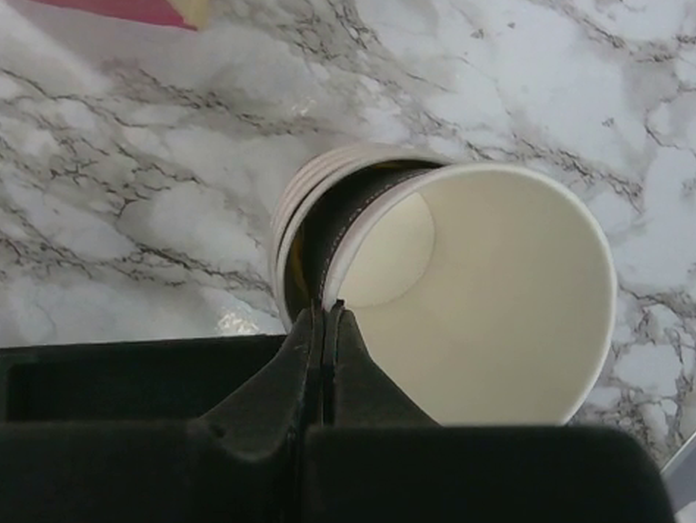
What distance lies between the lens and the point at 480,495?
32 millimetres

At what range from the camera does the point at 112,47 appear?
0.308 meters

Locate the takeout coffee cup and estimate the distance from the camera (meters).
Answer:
(497,285), 0.210 meters

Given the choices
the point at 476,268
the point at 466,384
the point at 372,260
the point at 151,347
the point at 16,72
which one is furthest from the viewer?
the point at 16,72

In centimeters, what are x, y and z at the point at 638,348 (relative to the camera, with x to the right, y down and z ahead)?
(20.8, 6.3, 41.2)

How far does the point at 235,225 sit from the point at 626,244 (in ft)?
0.851

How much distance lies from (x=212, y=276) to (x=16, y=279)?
4.39 inches

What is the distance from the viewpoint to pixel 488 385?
191 millimetres

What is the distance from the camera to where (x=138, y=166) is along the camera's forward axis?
32.8 centimetres

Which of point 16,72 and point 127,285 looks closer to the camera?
point 16,72

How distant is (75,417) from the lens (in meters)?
0.142

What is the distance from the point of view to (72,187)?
32.6 centimetres

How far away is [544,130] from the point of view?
0.356m

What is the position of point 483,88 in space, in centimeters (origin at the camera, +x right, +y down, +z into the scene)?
(8.2, -10.4, 34.3)

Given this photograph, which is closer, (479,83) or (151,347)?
(151,347)

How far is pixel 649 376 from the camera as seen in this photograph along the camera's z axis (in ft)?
1.377

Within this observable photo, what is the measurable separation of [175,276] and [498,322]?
0.214 meters

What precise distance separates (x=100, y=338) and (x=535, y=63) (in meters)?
0.313
